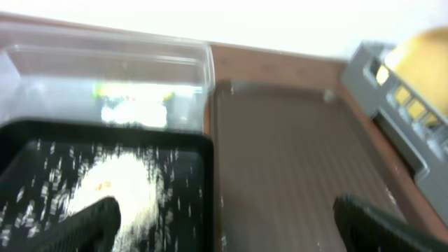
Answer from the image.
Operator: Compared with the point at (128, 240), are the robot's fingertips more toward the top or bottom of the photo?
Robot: top
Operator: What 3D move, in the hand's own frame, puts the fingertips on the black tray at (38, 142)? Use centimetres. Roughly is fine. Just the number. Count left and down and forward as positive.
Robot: (26, 9, 20)
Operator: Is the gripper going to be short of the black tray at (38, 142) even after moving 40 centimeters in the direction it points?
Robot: nope
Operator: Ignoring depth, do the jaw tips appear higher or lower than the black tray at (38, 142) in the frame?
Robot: lower
